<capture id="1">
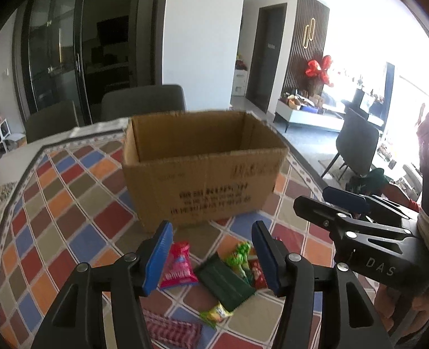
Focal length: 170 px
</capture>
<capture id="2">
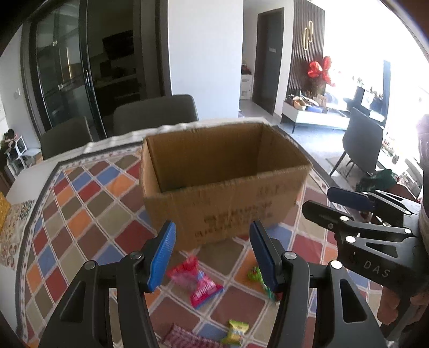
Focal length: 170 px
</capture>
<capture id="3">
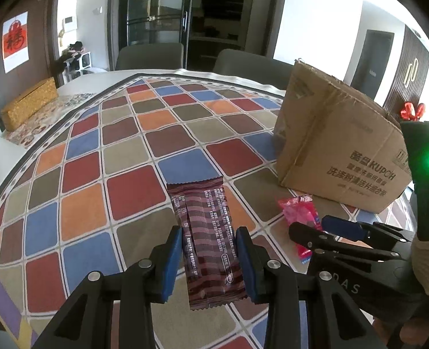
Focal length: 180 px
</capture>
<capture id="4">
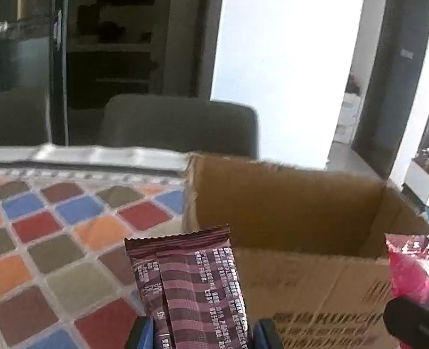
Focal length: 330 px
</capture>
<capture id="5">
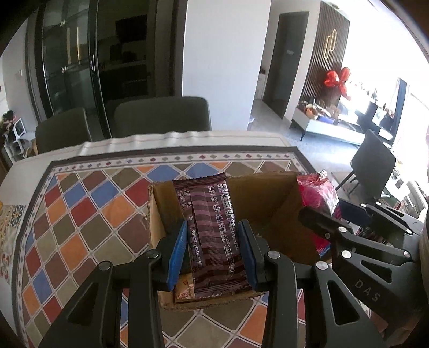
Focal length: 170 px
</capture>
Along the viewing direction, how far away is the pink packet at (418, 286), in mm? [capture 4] 117
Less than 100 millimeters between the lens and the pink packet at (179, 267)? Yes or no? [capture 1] no
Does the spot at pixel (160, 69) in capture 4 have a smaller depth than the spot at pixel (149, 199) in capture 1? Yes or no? no
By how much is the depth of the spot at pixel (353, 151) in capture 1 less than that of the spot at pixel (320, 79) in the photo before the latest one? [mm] 359
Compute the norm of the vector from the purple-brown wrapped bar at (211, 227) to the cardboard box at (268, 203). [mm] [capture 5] 197
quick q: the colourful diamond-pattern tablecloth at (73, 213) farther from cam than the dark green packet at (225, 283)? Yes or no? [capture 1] yes
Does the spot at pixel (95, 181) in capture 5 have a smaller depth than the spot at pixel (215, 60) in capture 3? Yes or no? yes
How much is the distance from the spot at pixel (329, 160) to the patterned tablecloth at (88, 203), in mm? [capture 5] 2497
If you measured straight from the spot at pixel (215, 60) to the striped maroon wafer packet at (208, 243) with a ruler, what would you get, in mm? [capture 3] 3398
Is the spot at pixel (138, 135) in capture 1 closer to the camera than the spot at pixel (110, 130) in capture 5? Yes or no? yes
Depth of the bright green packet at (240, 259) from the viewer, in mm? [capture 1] 237
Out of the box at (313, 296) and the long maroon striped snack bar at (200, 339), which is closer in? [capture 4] long maroon striped snack bar
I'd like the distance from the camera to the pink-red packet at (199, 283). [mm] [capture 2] 206
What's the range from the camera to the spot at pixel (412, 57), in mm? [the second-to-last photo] 2551
